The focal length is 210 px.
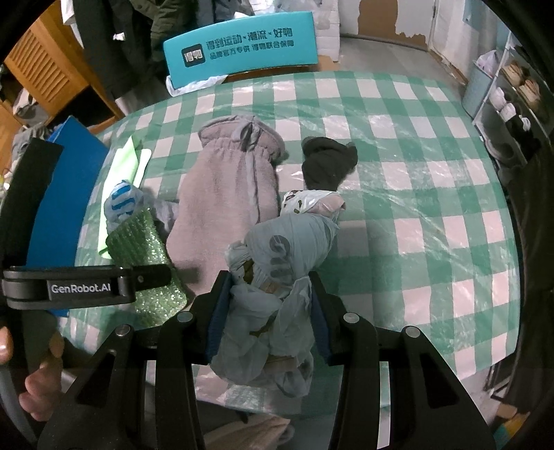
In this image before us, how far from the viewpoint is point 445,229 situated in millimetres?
162

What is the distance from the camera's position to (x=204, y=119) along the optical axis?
27.1cm

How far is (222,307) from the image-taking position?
89 mm

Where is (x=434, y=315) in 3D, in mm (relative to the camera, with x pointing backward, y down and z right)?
(-137, 83, 151)

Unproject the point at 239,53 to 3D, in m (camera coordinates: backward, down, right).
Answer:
(-0.352, -0.370, -0.062)

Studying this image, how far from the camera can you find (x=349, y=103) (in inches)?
9.14

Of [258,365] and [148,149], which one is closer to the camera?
[258,365]

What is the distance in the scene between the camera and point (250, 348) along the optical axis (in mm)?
95

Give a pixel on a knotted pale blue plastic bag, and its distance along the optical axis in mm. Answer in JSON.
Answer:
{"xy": [277, 277], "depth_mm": 106}

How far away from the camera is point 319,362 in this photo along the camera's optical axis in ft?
0.451

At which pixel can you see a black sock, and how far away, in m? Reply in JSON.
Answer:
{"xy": [329, 162], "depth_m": 0.180}

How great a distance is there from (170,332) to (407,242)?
199 millimetres

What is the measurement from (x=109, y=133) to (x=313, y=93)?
0.392 meters

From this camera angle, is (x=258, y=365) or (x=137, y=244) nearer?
(x=258, y=365)

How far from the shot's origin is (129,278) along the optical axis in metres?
0.098

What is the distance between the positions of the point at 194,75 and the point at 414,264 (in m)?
0.541

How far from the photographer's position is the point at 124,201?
7.55 inches

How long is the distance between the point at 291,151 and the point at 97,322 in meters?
0.318

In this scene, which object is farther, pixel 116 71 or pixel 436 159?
pixel 116 71
